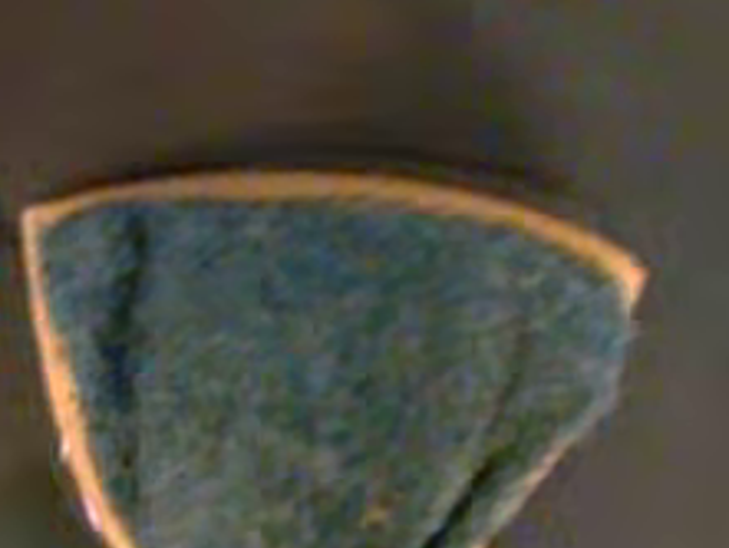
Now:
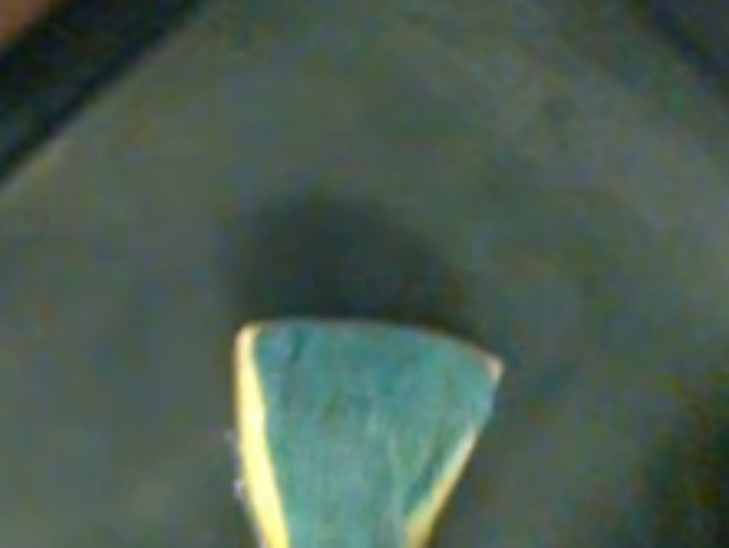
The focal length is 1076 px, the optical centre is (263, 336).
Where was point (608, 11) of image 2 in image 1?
out of view
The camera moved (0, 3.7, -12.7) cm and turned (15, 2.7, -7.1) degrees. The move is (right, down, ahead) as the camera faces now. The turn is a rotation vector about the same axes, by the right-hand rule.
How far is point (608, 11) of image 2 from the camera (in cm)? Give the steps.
In image 1: out of view, so can't triangulate
Estimated depth ≈ 26.2 cm
